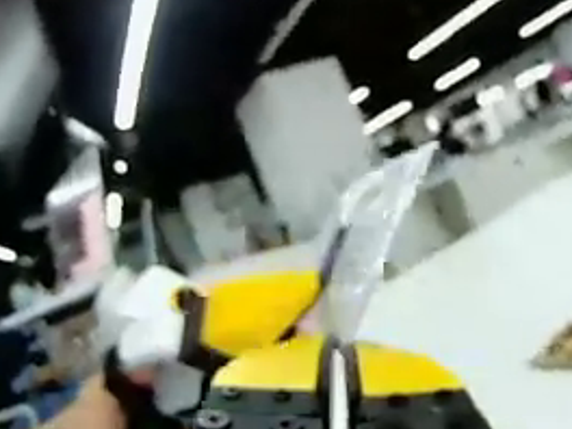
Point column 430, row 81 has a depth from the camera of 500 centimeters.
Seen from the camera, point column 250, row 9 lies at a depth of 372 centimeters.
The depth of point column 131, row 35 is 304 centimeters.
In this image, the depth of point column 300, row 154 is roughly 435 centimeters.
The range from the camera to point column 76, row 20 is 299 centimeters.
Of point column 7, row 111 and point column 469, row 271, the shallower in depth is point column 469, row 271.
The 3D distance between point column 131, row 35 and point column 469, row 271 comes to 311 centimeters.
